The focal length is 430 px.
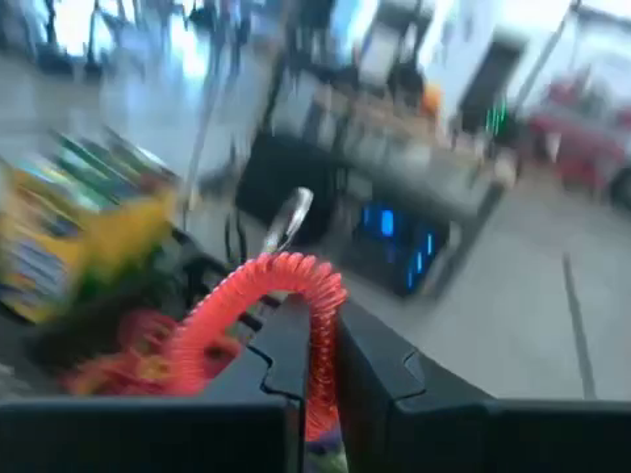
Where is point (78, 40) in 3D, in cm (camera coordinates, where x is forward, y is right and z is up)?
(396.9, -231.6, 192.0)

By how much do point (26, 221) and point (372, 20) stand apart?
2.869 m

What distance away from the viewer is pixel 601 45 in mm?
3849

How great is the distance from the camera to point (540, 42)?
3.819m

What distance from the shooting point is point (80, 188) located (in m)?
0.245

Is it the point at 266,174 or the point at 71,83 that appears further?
the point at 71,83

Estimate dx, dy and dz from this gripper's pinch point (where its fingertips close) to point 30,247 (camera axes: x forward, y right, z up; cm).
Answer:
(14.2, -18.0, 1.2)

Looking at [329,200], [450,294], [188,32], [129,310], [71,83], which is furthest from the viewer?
[188,32]

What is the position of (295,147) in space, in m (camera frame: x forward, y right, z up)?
(2.468, -0.123, 0.513)

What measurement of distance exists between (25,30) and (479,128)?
13.340 ft

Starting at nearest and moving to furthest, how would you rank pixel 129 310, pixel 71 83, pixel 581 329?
pixel 129 310
pixel 581 329
pixel 71 83

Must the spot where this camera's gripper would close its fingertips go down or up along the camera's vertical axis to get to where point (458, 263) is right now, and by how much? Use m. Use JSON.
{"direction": "down", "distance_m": 0.145}

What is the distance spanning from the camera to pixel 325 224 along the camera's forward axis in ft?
8.743

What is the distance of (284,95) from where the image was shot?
2998 millimetres

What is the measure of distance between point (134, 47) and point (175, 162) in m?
2.349

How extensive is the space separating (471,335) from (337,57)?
194.8 cm

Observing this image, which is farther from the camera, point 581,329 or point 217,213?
point 581,329

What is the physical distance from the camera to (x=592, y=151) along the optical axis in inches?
164.91

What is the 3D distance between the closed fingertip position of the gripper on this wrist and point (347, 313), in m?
0.018

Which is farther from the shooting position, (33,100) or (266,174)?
(33,100)

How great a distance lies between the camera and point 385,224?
2.521 m

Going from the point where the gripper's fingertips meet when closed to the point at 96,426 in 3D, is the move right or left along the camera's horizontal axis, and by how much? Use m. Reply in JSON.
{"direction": "left", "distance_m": 0.020}

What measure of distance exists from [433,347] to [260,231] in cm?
118.2

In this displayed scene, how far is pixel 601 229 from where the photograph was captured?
4.599 m

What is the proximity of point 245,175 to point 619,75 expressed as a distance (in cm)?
352.2

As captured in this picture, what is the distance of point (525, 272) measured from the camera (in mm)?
3708

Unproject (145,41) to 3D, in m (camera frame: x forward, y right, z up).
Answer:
(4.536, -1.874, 2.147)
